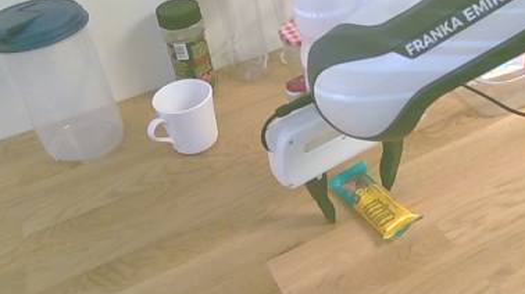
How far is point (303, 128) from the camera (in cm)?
55.2
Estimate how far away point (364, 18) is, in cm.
41.3
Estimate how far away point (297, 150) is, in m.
0.56
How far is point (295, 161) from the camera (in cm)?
56.7
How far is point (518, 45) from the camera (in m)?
0.33
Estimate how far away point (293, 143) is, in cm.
55.3
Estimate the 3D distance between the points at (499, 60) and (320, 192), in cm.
33.5
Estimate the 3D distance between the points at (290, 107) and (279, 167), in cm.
6.5
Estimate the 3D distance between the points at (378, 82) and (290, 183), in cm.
23.7
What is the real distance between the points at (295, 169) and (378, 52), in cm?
23.8
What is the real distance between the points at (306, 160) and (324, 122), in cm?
4.6
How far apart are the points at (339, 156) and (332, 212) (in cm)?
9.1
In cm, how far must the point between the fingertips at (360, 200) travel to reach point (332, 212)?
5.2
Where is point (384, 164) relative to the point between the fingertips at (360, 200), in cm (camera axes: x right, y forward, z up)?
2.9, -0.9, 4.7
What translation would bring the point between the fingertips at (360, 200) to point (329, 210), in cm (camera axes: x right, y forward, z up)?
-3.8, -4.3, -0.4
